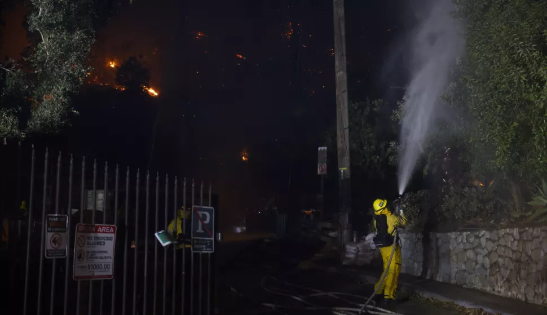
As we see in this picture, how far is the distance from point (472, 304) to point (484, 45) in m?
4.35

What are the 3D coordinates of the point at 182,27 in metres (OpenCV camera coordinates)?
(-6.40, -9.11, 36.03)

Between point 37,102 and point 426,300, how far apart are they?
961cm

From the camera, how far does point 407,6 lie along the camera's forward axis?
16906mm

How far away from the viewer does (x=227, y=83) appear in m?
38.1

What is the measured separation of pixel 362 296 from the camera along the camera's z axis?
32.6 ft

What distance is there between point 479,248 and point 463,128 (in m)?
2.67

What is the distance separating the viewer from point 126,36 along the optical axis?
30281 mm

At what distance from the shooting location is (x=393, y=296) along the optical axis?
9578 millimetres

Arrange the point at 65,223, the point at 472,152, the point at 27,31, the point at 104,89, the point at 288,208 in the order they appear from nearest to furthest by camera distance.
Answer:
the point at 65,223, the point at 472,152, the point at 27,31, the point at 104,89, the point at 288,208

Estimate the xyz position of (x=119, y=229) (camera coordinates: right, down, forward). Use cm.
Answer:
(-219, 103, 731)

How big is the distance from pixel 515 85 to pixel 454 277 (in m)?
4.48

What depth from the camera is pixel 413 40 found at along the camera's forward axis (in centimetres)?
1534

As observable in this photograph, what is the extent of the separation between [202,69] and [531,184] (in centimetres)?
2951

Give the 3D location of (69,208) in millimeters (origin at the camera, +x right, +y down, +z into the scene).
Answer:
(-1983, 494, 4988)

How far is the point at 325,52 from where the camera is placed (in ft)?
81.8

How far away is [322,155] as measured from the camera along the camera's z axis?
15.2 meters

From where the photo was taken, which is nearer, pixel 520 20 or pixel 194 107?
pixel 520 20

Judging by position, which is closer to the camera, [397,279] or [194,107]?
[397,279]

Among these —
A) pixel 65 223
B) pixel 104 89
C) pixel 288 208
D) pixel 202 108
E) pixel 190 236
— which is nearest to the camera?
pixel 65 223

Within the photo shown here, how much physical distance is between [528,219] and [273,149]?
21.8m

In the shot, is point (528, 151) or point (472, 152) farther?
point (472, 152)

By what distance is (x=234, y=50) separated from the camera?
123 feet
